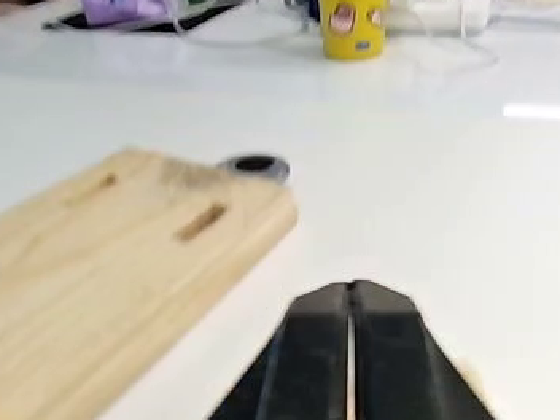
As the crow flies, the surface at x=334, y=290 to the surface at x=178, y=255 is 16.3cm.
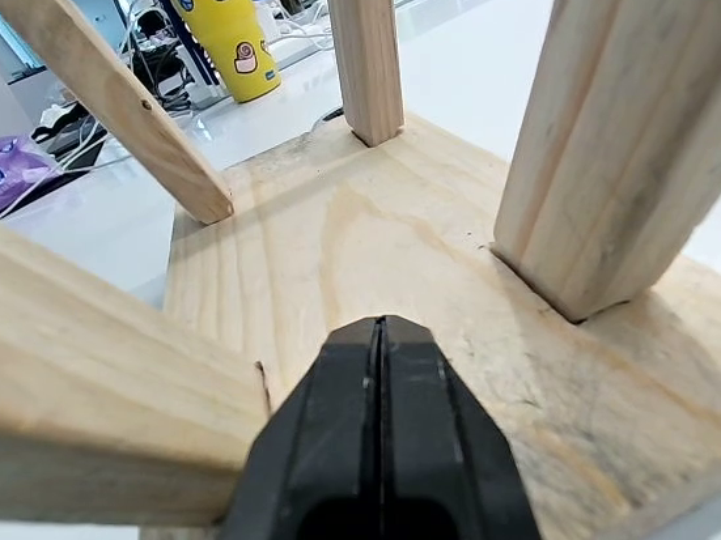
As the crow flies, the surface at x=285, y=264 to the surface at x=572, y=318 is 9.8cm.
